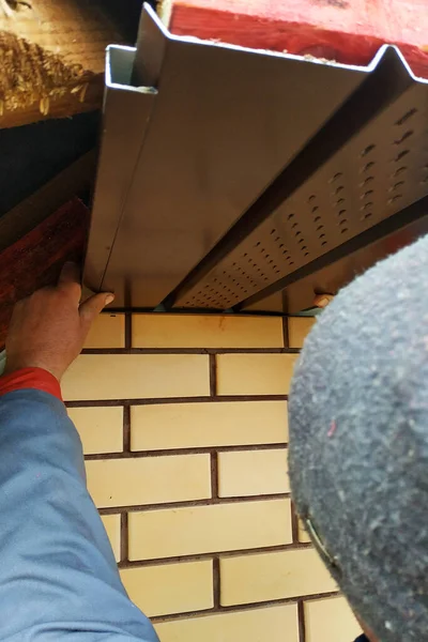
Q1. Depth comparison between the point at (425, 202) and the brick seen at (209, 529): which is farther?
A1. brick seen at (209, 529)

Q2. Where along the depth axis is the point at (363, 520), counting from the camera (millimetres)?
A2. 551

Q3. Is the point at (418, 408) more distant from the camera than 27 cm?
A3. Yes

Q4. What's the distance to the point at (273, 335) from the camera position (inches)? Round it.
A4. 49

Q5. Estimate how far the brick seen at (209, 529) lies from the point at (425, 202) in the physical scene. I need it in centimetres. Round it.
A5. 64

